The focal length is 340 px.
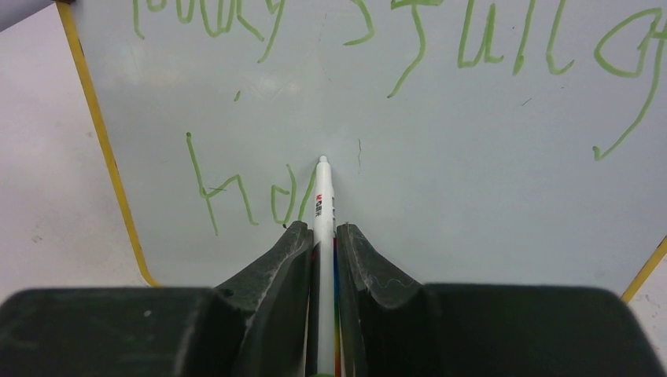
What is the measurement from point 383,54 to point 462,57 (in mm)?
37

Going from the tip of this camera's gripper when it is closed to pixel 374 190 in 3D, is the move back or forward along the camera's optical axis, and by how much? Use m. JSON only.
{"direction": "forward", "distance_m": 0.055}

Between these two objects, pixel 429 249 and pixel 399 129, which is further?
pixel 429 249

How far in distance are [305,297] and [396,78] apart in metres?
0.116

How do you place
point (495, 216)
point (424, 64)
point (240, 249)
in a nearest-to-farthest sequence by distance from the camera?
point (424, 64) < point (495, 216) < point (240, 249)

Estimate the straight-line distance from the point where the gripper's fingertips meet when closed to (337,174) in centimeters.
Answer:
5.9

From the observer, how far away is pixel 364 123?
0.603 feet

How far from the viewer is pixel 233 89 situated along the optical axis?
0.182m

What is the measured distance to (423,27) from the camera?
0.516ft

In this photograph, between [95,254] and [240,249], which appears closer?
[240,249]

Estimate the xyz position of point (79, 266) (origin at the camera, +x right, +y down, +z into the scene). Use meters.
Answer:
(-0.224, 0.070, 0.300)

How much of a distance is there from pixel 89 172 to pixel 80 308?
389mm

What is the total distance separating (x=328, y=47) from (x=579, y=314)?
0.522ft

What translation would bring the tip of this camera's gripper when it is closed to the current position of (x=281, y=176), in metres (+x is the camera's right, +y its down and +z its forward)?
(-0.027, -0.025, 0.057)

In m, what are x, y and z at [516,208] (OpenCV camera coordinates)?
(0.110, 0.012, 0.201)

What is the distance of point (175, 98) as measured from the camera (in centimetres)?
18.7

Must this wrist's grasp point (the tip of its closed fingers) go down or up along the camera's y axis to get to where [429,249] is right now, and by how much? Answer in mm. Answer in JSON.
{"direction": "down", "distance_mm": 22}

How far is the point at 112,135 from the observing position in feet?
0.668

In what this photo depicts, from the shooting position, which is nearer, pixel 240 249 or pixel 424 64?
pixel 424 64

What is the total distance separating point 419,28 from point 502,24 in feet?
0.120

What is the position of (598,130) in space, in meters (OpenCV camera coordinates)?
(0.137, -0.029, 0.172)

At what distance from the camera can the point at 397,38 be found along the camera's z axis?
0.161 meters

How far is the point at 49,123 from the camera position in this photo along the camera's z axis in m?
0.373

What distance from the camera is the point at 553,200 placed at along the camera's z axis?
0.196 m

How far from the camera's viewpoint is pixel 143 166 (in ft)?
0.699

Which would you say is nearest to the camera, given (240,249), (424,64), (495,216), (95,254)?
(424,64)

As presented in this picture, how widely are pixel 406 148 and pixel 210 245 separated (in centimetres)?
15.1
